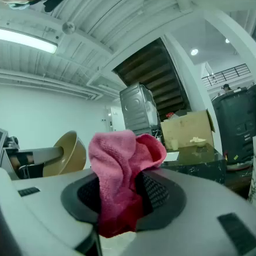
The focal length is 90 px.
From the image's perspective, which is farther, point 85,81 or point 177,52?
point 85,81

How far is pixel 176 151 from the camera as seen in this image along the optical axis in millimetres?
787

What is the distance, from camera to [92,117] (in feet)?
8.978

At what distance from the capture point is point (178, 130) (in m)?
0.911

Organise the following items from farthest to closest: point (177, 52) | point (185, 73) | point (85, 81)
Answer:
point (85, 81) → point (185, 73) → point (177, 52)

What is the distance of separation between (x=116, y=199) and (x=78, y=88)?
268.1 centimetres

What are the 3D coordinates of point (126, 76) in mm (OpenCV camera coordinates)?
(-36, -1354, 2073)

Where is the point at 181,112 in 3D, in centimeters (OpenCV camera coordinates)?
(99.7, -26.7, 148.6)

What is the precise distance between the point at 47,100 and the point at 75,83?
0.971 meters

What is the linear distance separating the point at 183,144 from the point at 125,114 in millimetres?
1097

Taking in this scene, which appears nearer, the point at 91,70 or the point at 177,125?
the point at 177,125

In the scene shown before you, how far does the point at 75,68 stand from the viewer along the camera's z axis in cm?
168.0

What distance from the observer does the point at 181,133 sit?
2.930 feet

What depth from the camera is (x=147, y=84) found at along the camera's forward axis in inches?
87.13

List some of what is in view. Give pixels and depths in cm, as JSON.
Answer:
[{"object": "cloth", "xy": [123, 176], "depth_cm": 8.7}, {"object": "bowl", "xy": [67, 153], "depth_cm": 18.6}]

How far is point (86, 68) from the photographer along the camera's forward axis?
5.298ft

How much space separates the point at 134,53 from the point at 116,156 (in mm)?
2318

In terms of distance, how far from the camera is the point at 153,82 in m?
2.108
